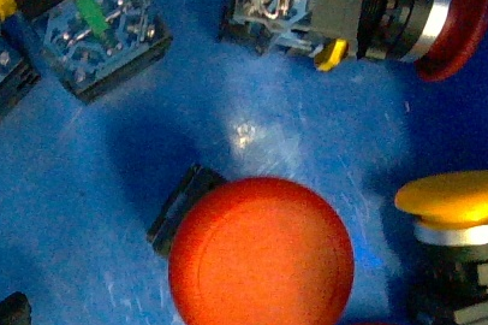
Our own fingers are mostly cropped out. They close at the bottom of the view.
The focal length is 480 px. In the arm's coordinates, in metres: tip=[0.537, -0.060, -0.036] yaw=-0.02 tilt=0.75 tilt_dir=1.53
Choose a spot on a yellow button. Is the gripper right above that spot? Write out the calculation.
Yellow button: at (463, 199)
Where the gripper would land: (224, 315)
Error right in the image ≈ 0.077 m
Error up in the image ≈ 0.037 m
Image right, in the arm's axes = (cos(yaw), sin(yaw)) = (cos(-0.02), sin(-0.02)) = (1.000, -0.020)
Image up, in the arm's axes = (-sin(yaw), cos(yaw)) = (0.020, 1.000)
Move = error right × image right + error up × image up = 0.077 × (1.000, -0.020) + 0.037 × (0.020, 1.000) = (0.078, 0.035) m
Goal = tip + move = (0.537, -0.060) + (0.078, 0.035) = (0.615, -0.025) m
Length of the move = √(0.078² + 0.035²) = 0.085 m
Lined up (within 0.02 m)? 0.085 ≥ 0.02, so no
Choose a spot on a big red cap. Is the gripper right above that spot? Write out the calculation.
Big red cap: at (261, 267)
Where the gripper would land: (224, 315)
Error right in the image ≈ 0.005 m
Error up in the image ≈ 0.008 m
Image right, in the arm's axes = (cos(yaw), sin(yaw)) = (cos(-0.02), sin(-0.02)) = (1.000, -0.020)
Image up, in the arm's axes = (-sin(yaw), cos(yaw)) = (0.020, 1.000)
Move = error right × image right + error up × image up = 0.005 × (1.000, -0.020) + 0.008 × (0.020, 1.000) = (0.005, 0.008) m
Goal = tip + move = (0.537, -0.060) + (0.005, 0.008) = (0.542, -0.052) m
Length of the move = √(0.005² + 0.008²) = 0.009 m
Lined up (within 0.02 m)? 0.009 < 0.02, so yes
